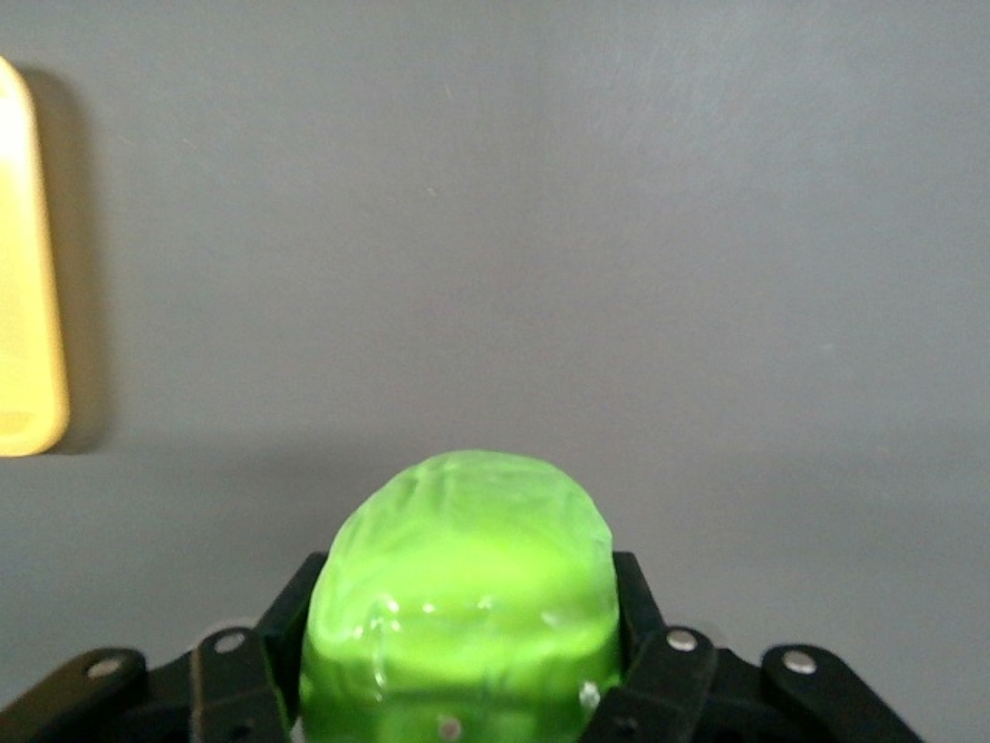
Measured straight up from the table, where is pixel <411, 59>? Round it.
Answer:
0 cm
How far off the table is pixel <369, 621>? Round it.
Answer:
30 cm
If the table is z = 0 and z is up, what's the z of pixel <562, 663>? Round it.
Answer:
31 cm
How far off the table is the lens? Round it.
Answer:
42 cm
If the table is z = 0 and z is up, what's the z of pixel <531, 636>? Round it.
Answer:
30 cm
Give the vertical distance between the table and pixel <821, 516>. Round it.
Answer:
0 cm
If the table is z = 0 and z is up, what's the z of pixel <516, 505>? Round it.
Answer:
28 cm
